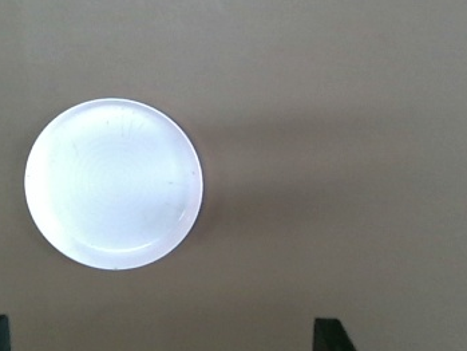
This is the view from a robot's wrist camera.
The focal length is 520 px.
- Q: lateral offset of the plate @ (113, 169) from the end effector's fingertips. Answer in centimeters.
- Left 8.0 cm.
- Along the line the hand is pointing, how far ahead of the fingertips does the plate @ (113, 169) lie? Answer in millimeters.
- Approx. 391 mm.
